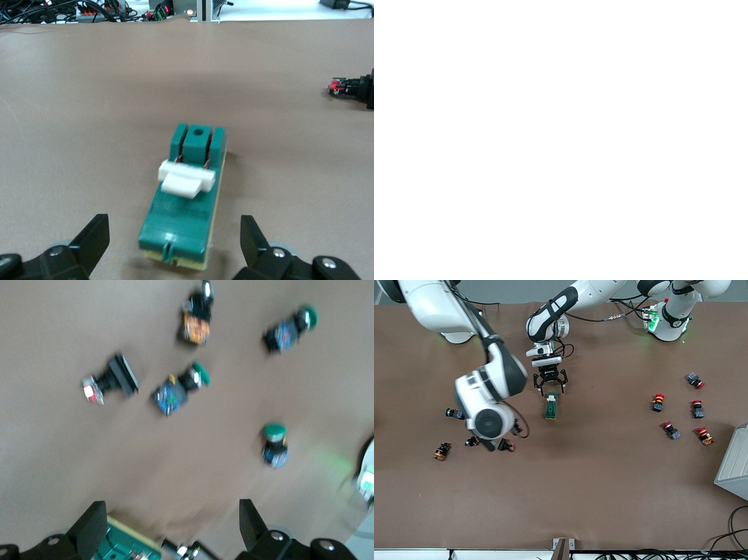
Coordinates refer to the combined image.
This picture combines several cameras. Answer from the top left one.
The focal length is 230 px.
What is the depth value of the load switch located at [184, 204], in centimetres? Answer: Roughly 15.8 centimeters.
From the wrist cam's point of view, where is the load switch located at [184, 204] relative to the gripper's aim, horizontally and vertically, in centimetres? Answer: You'd go 0.7 centimeters right and 1.9 centimeters up.
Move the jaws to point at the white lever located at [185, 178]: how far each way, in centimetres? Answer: Needs 0.8 centimeters right and 3.8 centimeters up to point at the white lever located at [185, 178].
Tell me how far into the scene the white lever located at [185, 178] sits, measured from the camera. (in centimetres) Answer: Looks like 15.6 centimeters.
